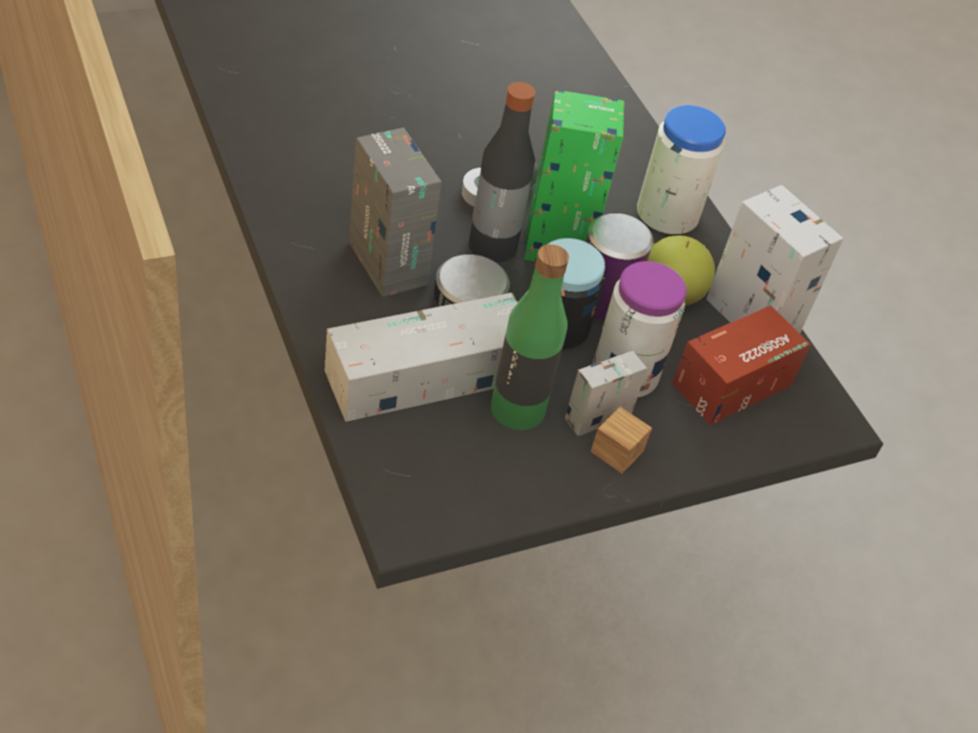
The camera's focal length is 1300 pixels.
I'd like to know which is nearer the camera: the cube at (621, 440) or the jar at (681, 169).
cube

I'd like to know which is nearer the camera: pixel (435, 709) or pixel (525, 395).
pixel (525, 395)

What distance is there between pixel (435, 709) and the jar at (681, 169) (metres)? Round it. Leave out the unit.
0.8

